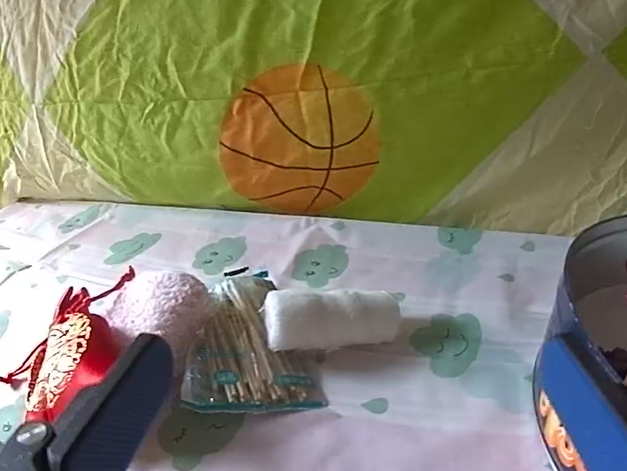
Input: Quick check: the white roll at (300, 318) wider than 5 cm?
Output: no
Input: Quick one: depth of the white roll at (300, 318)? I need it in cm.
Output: 23.9 cm
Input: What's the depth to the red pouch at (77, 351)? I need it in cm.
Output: 18.4 cm
